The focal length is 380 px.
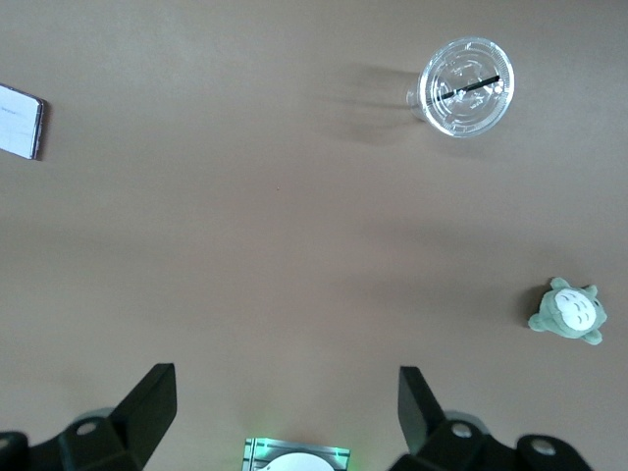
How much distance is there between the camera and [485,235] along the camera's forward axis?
588mm

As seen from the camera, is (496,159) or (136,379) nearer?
(496,159)

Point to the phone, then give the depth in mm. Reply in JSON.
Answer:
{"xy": [20, 120], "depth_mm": 519}

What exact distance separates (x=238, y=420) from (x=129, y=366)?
0.713ft

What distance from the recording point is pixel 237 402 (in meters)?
0.679

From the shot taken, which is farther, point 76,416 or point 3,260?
point 76,416

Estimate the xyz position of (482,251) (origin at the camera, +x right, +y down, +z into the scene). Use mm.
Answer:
(260, 23, 595)

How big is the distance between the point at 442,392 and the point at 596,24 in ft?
1.983

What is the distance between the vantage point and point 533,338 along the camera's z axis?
2.098ft

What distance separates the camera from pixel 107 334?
637mm

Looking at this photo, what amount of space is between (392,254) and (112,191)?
0.437 meters

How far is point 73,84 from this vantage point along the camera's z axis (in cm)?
52.2

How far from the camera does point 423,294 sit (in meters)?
0.616

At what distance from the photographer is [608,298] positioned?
2.027 ft

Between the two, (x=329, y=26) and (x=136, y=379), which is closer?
(x=329, y=26)

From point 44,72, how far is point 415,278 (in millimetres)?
614

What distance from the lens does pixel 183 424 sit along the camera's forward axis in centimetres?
69.3

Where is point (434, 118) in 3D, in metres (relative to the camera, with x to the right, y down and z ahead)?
(0.129, -0.131, 0.416)
